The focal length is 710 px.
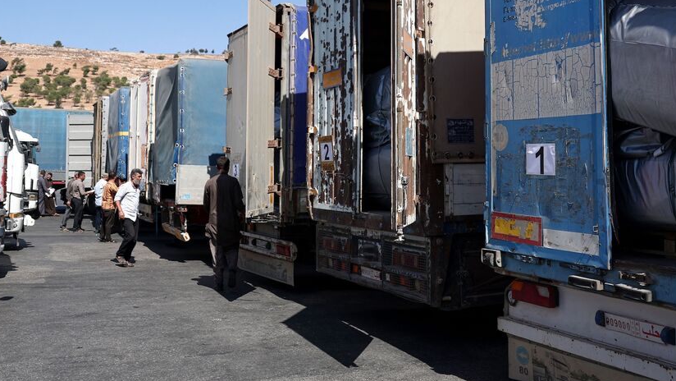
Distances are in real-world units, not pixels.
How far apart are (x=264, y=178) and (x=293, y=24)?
2025 millimetres

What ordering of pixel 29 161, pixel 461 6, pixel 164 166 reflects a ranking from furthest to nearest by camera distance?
pixel 29 161 > pixel 164 166 > pixel 461 6

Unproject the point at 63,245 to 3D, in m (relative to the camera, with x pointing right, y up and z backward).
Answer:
(-5.92, -1.18, -15.20)

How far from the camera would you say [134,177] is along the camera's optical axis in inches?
487

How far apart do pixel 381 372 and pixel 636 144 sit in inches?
105

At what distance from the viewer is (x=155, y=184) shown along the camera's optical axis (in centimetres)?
1380

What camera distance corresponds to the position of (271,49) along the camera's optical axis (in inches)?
364

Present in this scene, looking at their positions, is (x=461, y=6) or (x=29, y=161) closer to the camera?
(x=461, y=6)

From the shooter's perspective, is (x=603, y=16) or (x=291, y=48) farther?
(x=291, y=48)

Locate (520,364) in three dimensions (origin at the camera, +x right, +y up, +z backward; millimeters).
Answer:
(1210, -1151, -4865)

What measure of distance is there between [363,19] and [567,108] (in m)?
3.24

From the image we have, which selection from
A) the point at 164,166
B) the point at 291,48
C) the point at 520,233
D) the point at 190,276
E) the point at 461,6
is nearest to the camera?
the point at 520,233

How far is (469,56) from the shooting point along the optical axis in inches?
239

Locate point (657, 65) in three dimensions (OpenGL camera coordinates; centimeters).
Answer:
(175, 69, -398)

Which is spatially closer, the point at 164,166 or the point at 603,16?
the point at 603,16

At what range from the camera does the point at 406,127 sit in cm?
566

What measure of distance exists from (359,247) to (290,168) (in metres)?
2.20

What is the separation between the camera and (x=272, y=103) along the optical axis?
367 inches

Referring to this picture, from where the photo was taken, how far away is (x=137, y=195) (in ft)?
40.5

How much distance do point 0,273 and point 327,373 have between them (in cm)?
717

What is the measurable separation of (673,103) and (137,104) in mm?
13893

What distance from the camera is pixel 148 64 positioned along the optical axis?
65799 millimetres

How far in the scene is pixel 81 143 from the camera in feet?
80.0
